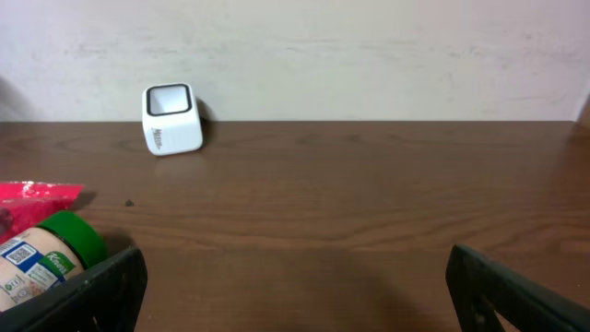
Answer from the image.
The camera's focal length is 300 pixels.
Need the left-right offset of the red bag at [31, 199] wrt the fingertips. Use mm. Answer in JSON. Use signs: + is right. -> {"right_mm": -301}
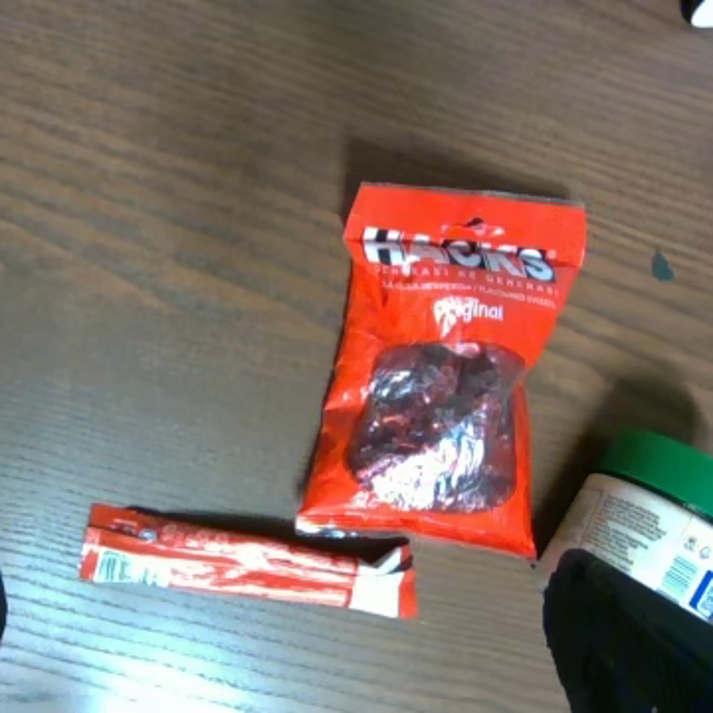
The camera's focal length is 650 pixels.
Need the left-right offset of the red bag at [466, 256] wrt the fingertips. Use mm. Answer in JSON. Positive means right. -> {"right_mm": 85}
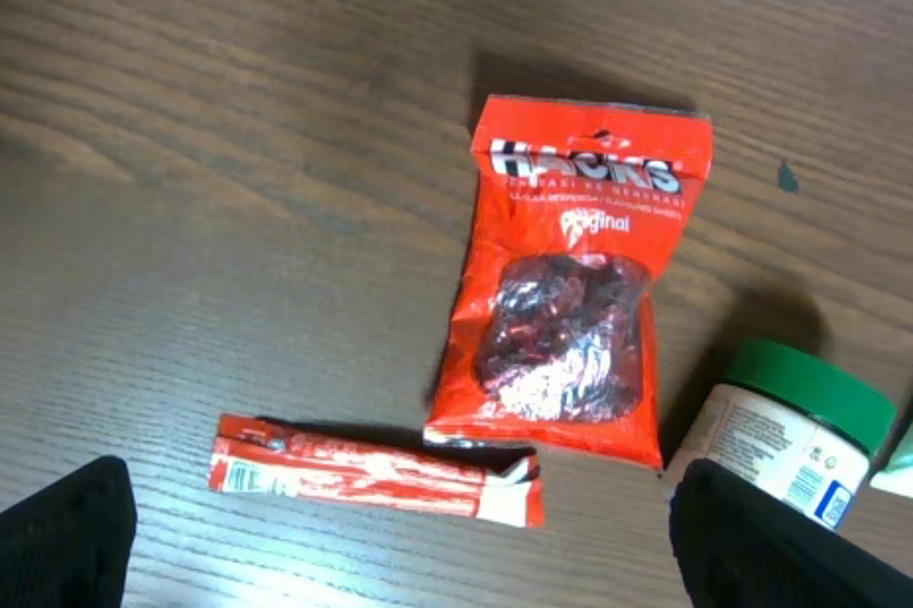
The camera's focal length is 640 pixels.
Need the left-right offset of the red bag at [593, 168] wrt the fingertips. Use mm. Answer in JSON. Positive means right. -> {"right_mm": 85}
